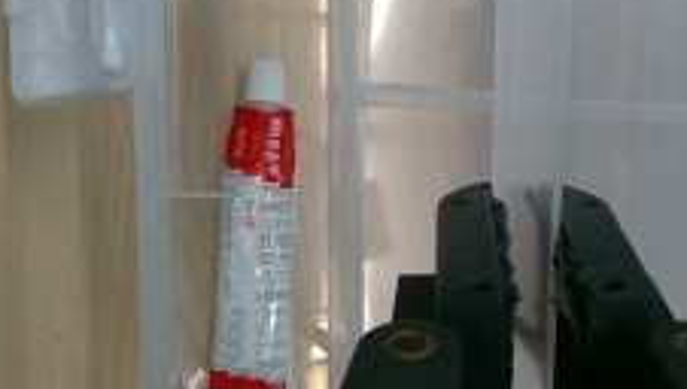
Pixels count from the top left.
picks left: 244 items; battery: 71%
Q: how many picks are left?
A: there are 244 items left to pick.
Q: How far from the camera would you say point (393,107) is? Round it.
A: 27 cm
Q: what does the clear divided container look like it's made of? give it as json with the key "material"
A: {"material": "plastic"}
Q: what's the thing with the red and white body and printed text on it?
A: a squeeze tube with a cap
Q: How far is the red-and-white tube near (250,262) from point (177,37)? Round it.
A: 9 cm
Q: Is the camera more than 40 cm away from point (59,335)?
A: nope
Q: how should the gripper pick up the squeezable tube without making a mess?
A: grip it gently around the body so the contents don't get squeezed out.
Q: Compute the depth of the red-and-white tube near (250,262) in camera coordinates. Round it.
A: 25 cm
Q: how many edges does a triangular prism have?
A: a triangular prism has nine edges.
